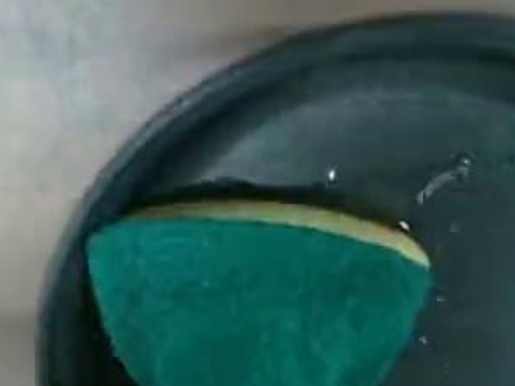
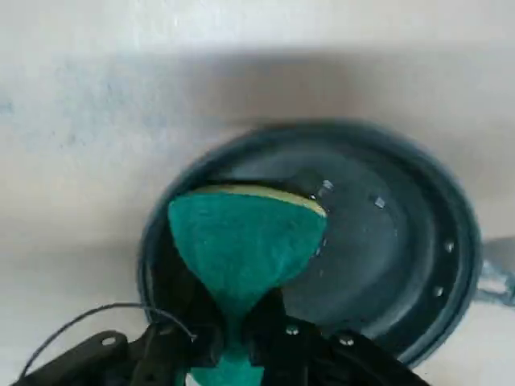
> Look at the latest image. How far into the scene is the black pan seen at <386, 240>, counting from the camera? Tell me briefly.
Somewhere near 17.0 centimeters.
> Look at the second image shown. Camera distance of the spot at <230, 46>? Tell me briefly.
Its depth is about 13.4 centimeters.
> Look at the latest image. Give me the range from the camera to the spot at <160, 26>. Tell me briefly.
I'd estimate 13.1 centimeters.
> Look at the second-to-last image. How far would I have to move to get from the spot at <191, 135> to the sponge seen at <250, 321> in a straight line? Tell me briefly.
~4.0 centimeters
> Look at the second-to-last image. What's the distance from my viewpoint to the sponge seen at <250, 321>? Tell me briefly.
12.5 centimeters from the camera.
